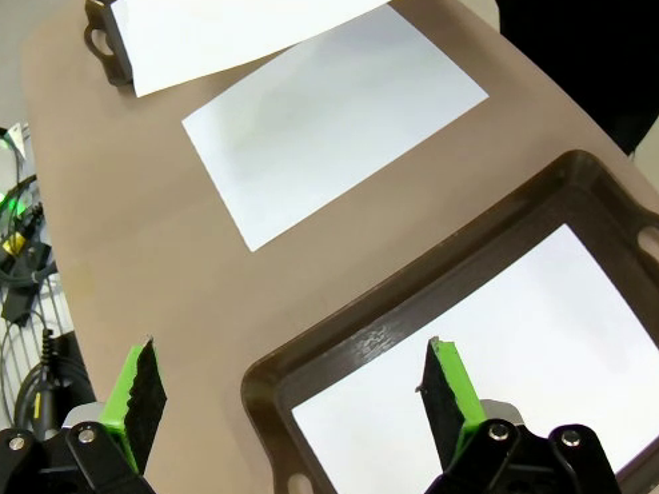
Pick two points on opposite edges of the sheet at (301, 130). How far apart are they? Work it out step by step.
True size ~ 29.3 cm
Opposite edges: (216, 186), (432, 45)
Size in pixels = sqrt((432 - 216)**2 + (186 - 45)**2) = 258 px
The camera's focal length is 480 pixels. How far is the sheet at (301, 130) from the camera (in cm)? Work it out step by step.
Distance = focal length * true size / size in pixels = 480 * 29.3 / 258 = 54.5 cm
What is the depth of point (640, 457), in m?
0.29
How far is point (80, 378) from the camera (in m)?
0.64
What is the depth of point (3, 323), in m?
0.73
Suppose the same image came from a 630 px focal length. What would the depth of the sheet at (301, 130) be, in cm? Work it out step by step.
Distance = focal length * true size / size in pixels = 630 * 29.3 / 258 = 71.5 cm
